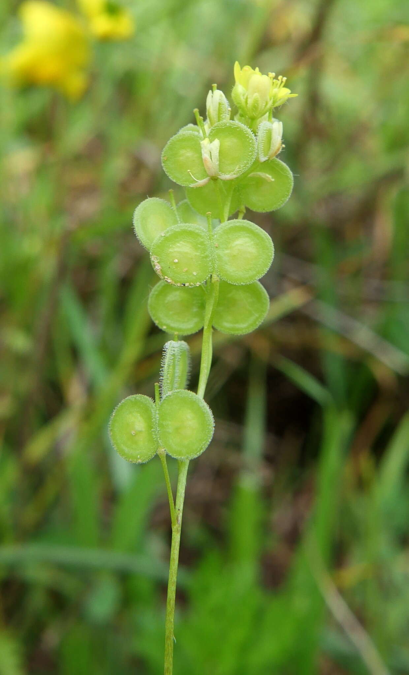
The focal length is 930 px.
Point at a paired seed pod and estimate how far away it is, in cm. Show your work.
Pixel: (211, 254)
Edge pixels: (151, 256), (272, 249)
Size in the image = sqrt((272 - 151)**2 + (256 - 249)**2) = 121 px
Physical size ~ 1.1 cm
Depth = focal length * physical size / size in the image = 930 * 1.1 / 121 = 8.5 cm
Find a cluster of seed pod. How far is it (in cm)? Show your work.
Pixel: (201, 258)
Edge pixels: (150, 457), (253, 72)
Size in the image = sqrt((253 - 150)**2 + (457 - 72)**2) = 399 px
Physical size ~ 3.7 cm
Depth = focal length * physical size / size in the image = 930 * 3.7 / 399 = 8.6 cm
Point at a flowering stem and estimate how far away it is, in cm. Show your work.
Pixel: (184, 477)
Edge pixels: (165, 674), (213, 275)
Size in the image = sqrt((213 - 165)**2 + (674 - 275)**2) = 402 px
Physical size ~ 3.5 cm
Depth = focal length * physical size / size in the image = 930 * 3.5 / 402 = 8.1 cm
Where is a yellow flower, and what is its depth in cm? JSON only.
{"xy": [258, 91], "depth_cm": 8.4}
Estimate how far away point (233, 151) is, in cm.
8.3
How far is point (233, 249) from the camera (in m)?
0.083
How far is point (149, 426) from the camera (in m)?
0.086
